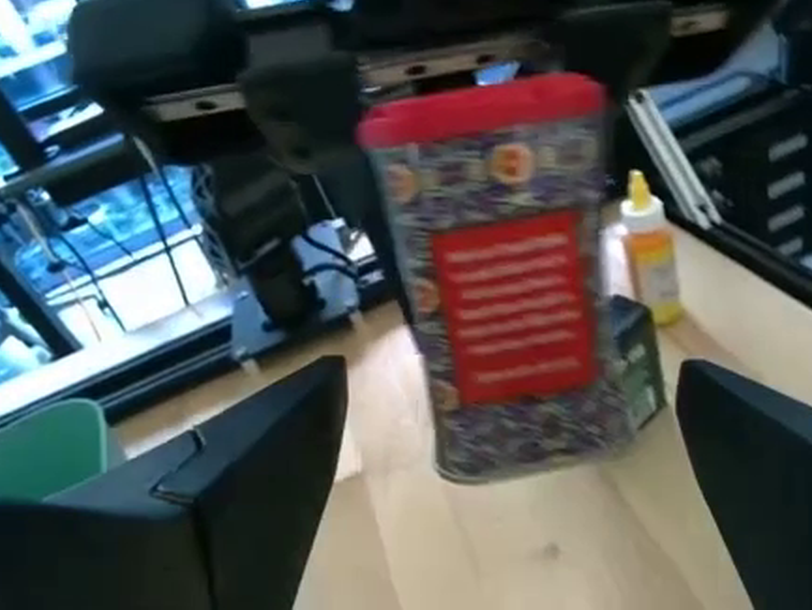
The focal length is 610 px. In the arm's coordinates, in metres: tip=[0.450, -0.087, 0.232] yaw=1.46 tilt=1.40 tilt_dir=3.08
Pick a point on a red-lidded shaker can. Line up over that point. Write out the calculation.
Red-lidded shaker can: pixel (501, 273)
Going straight down, the gripper lands: below the image
Error right in the image ≈ 0.003 m
Error up in the image ≈ 0.019 m
Image right, in the arm's axes = (cos(yaw), sin(yaw)) = (cos(1.46), sin(1.46)) = (0.111, 0.994)
Image up, in the arm's axes = (-sin(yaw), cos(yaw)) = (-0.994, 0.111)
Move = error right × image right + error up × image up = 0.003 × (0.111, 0.994) + 0.019 × (-0.994, 0.111) = (-0.019, 0.005) m
Target = tip + move = (0.450, -0.087) + (-0.019, 0.005) = (0.431, -0.082) m
Distance to move = √((-0.019)² + 0.005²) = 0.01965 m
Lined up already (within 0.02 m)? 0.01965 < 0.02, so yes
